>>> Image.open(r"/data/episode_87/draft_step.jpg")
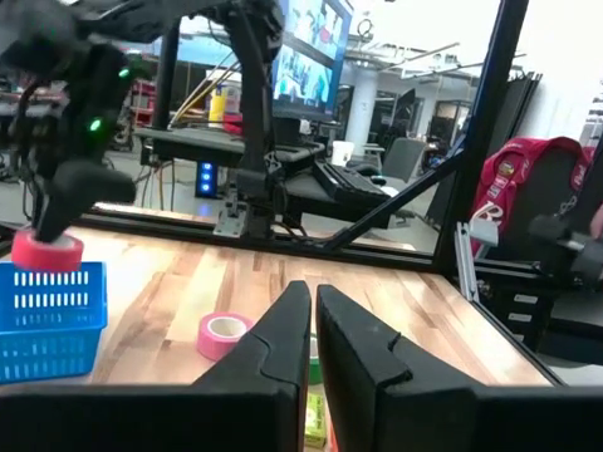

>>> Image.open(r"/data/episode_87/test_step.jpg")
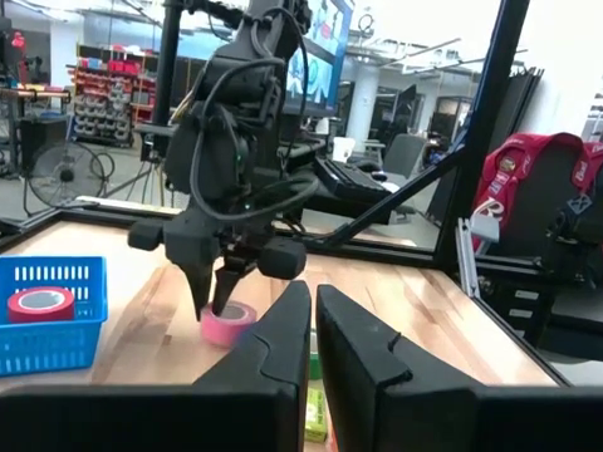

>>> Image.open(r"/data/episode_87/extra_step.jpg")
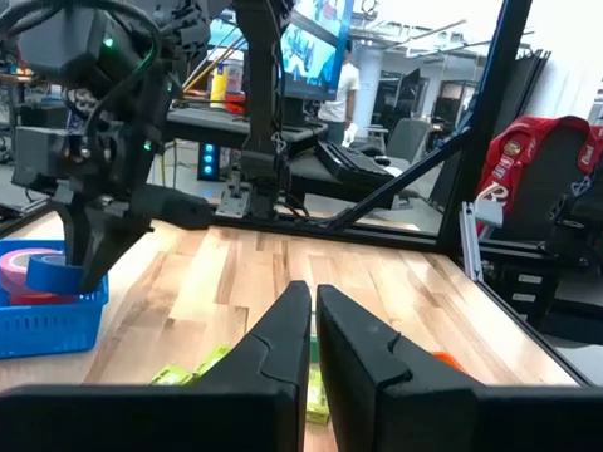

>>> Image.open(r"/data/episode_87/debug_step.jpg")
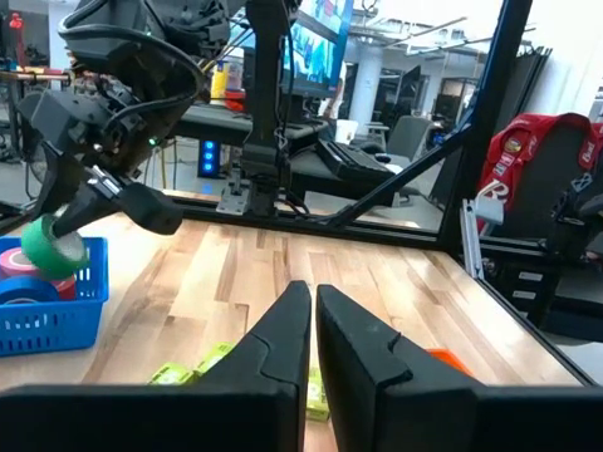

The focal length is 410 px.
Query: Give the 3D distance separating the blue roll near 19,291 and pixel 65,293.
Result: 2.5 inches.
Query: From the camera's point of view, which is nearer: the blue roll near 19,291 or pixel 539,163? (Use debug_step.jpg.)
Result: The blue roll near 19,291.
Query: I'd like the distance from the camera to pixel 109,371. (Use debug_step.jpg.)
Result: 14.4 inches.
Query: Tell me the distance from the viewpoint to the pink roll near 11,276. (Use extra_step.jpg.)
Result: 15.5 inches.
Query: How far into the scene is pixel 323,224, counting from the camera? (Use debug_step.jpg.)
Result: 34.8 inches.
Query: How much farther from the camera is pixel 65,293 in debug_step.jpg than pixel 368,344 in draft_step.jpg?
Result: 13.6 inches.
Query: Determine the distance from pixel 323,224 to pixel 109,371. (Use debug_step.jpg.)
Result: 22.9 inches.
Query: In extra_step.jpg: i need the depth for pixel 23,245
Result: 18.2 inches.
